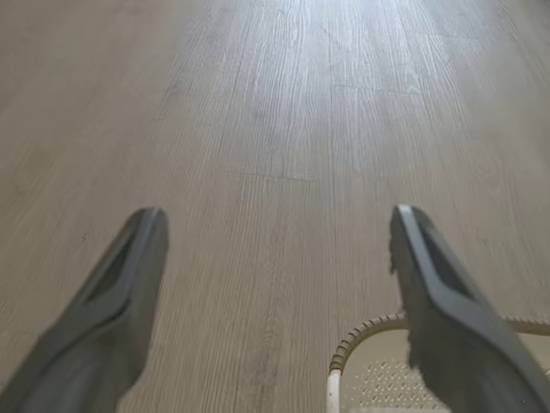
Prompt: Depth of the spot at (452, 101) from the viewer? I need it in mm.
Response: 1083 millimeters.

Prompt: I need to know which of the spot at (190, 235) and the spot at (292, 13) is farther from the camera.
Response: I'd go with the spot at (292, 13).

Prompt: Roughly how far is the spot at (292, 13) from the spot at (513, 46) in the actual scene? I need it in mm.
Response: It comes to 544 millimeters.

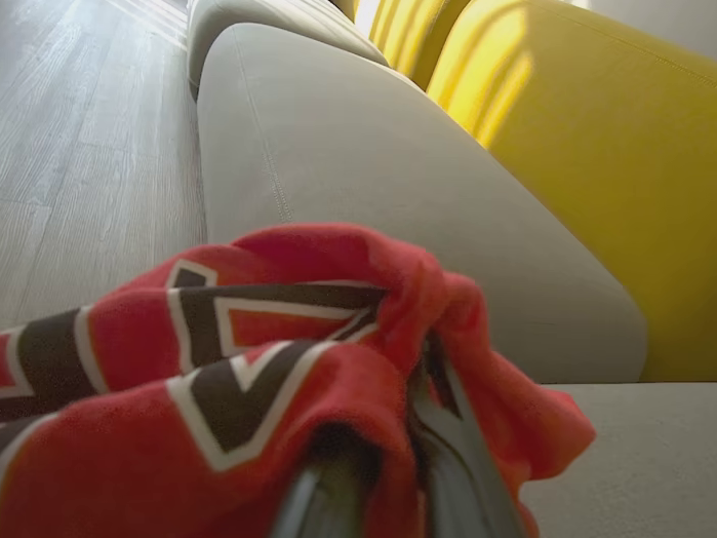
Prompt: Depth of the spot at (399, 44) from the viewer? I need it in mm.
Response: 1655 millimeters.

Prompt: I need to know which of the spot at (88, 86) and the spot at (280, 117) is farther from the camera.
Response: I'd go with the spot at (88, 86).

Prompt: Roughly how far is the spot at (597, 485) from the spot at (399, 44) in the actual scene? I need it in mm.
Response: It comes to 1570 millimeters.

